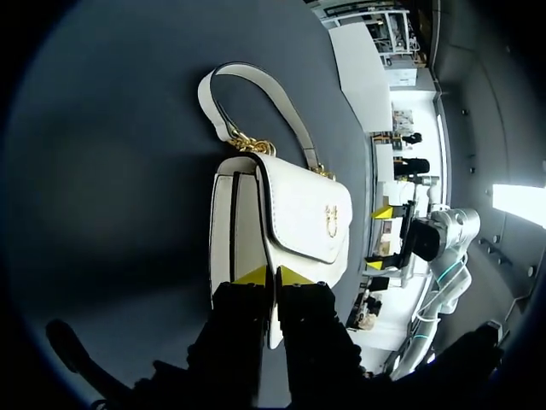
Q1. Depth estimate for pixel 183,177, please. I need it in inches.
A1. 4.5 inches.

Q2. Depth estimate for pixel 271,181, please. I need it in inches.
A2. 4.3 inches.

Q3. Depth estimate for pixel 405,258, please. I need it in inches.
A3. 11.0 inches.

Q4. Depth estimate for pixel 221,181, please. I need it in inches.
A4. 5.1 inches.

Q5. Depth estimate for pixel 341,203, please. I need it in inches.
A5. 7.8 inches.

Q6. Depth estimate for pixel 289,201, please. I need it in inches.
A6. 4.8 inches.

